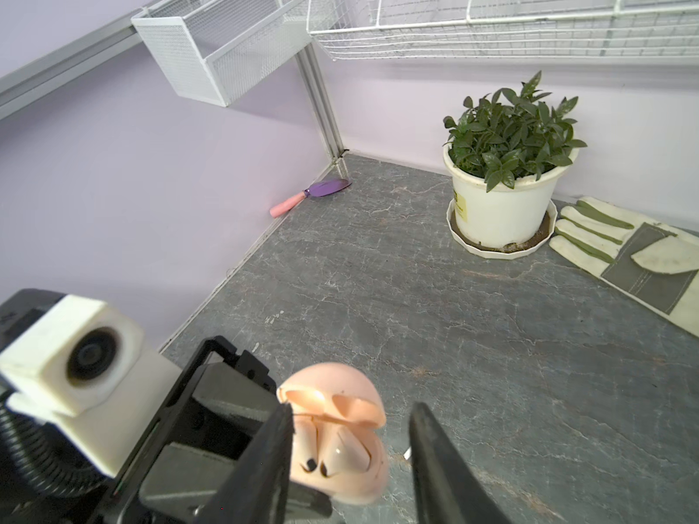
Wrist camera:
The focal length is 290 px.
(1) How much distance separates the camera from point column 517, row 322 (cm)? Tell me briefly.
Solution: Depth: 41 cm.
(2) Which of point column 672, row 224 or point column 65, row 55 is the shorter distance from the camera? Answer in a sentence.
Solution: Point column 65, row 55 is the nearer one.
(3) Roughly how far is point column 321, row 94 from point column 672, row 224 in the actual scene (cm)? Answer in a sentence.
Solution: My estimate is 69 cm.
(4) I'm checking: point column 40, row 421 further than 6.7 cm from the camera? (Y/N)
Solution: Y
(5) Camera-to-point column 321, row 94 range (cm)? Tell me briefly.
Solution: Around 69 cm.
